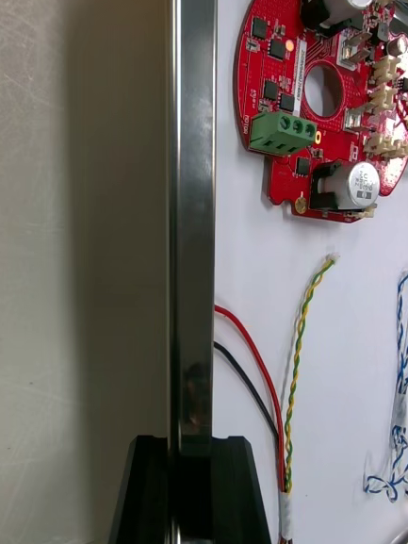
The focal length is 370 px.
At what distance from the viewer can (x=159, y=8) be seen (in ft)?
0.416

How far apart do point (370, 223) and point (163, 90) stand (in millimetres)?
135

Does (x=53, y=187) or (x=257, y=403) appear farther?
(x=257, y=403)

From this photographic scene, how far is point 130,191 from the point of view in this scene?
0.427ft

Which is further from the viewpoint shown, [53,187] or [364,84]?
[364,84]

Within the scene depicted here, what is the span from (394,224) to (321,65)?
101 mm

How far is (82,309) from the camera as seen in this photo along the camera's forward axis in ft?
0.416

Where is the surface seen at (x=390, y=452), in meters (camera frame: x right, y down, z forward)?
(0.123, 0.119, 0.249)

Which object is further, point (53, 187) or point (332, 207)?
point (332, 207)

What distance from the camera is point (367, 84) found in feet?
0.573

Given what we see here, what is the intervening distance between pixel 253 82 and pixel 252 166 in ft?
0.112

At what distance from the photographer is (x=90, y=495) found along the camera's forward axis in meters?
0.138

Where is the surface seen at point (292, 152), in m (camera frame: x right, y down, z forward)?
(0.037, -0.051, 0.157)

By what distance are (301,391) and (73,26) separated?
18.5cm

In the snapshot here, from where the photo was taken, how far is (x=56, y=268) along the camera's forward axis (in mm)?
120

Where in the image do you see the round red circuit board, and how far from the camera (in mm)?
(327,88), 173 mm

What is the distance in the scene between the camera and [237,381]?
0.579 feet

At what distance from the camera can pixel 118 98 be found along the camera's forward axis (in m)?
0.123
